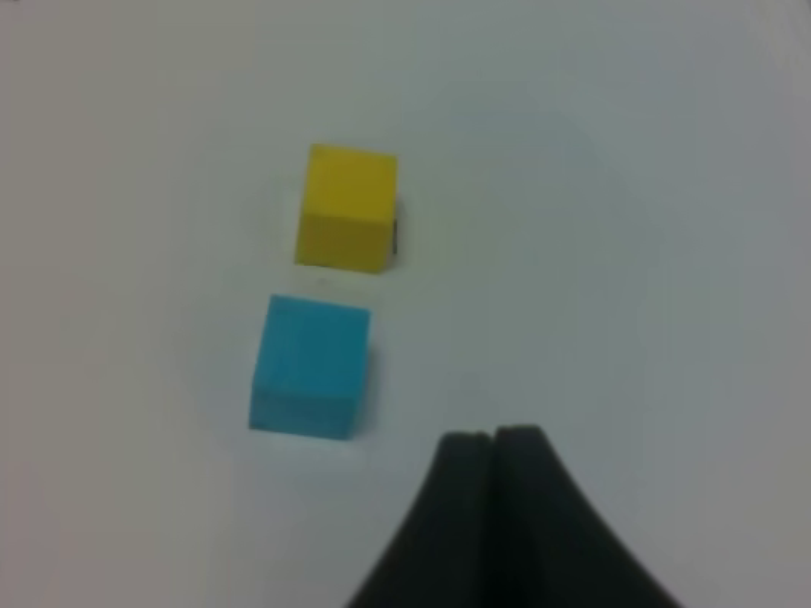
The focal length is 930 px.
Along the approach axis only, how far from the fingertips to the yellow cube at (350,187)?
The yellow cube at (350,187): 0.284 meters.
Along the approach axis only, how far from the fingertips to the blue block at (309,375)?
The blue block at (309,375): 0.205 meters.
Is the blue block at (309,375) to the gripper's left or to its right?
Confirmed: left.
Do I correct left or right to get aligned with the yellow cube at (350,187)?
Easy: left.
